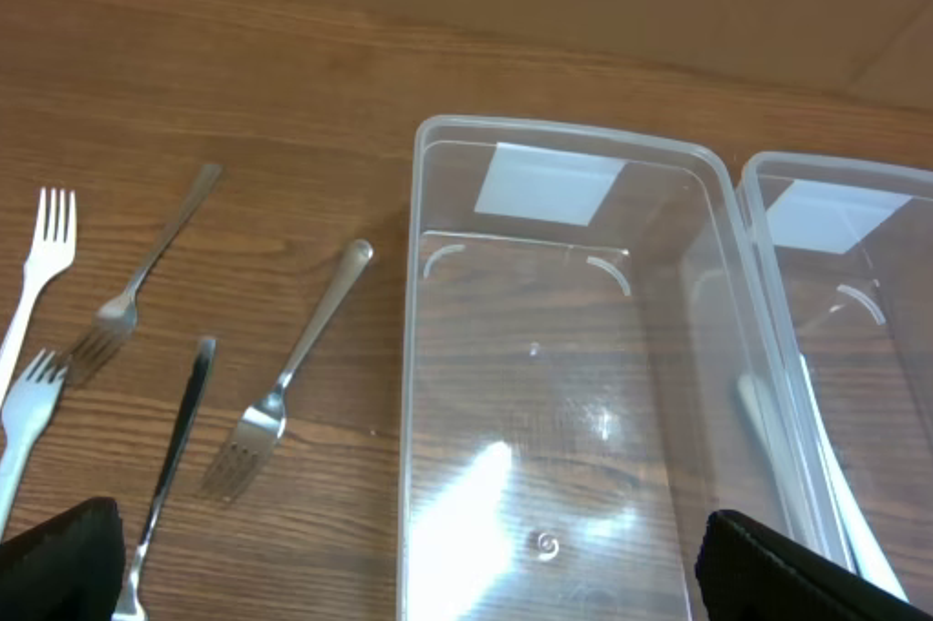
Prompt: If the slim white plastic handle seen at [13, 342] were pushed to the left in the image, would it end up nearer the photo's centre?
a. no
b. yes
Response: a

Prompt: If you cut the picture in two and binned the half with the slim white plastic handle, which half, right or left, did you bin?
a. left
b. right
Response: a

